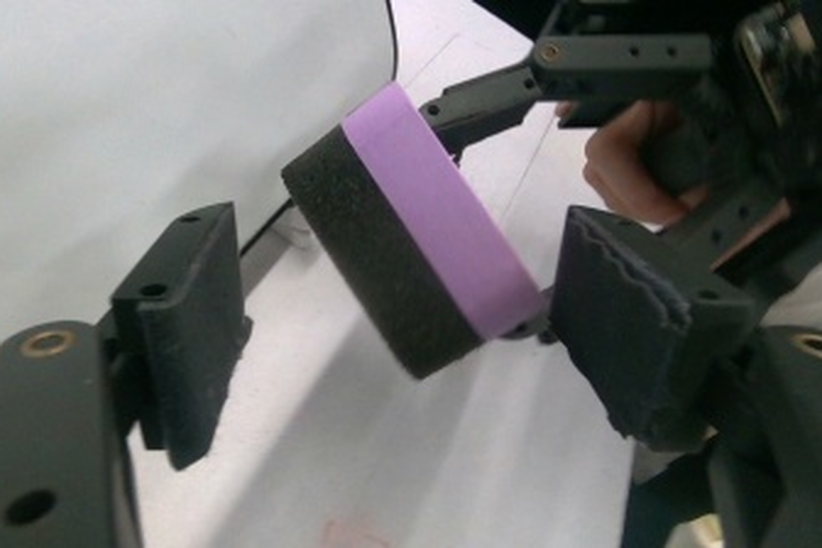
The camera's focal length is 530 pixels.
Query: What would the purple eraser at pixel <466, 250> measure tip to tip?
Result: 4.9 centimetres.
Query: Can I get the width of the purple eraser at pixel <466, 250>?
Result: 1.3 centimetres.
